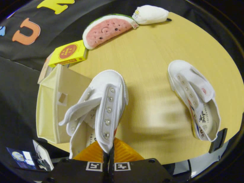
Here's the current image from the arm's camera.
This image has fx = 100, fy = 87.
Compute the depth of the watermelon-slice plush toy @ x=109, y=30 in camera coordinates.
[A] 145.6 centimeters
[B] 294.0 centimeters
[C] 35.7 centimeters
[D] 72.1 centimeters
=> C
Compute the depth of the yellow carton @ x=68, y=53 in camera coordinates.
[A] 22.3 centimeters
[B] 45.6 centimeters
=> B
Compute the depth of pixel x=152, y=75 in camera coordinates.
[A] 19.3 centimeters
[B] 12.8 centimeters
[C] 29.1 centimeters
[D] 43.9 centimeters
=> C
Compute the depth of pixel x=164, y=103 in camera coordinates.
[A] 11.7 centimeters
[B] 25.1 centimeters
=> B
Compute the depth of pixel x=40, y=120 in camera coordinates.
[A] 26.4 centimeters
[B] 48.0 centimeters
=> A
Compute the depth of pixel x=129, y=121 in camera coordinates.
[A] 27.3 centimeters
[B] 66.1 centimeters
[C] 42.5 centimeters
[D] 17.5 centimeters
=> A
